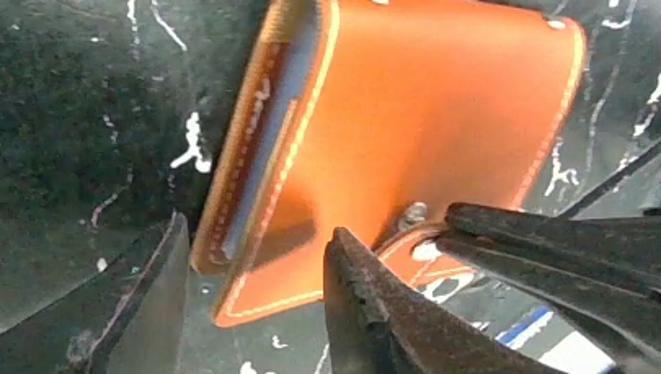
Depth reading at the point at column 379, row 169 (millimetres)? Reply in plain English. The point at column 379, row 169 sits 157 mm from the camera.
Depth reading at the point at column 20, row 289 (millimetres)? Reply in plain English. The point at column 20, row 289 sits 134 mm from the camera.
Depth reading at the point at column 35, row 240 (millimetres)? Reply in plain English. The point at column 35, row 240 sits 129 mm from the camera.
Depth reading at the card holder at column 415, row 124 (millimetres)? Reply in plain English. The card holder at column 415, row 124 sits 157 mm from the camera.
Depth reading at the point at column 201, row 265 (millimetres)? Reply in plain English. The point at column 201, row 265 sits 162 mm from the camera.
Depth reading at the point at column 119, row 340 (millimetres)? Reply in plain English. The point at column 119, row 340 sits 82 mm from the camera.
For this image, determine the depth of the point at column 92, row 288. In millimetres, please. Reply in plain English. As far as I can tell, the point at column 92, row 288 is 100 mm from the camera.
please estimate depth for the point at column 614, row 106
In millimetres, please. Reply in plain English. Relative to the camera, the point at column 614, row 106 sits at a depth of 277 mm.
